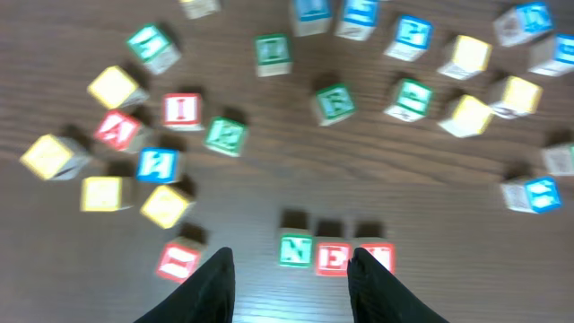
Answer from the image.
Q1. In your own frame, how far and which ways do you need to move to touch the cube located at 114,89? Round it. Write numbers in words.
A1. Left six inches, up one inch, forward eight inches

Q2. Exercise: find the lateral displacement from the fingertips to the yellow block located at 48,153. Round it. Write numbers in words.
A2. Left eight inches

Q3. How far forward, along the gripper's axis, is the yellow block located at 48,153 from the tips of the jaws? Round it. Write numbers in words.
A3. Six inches

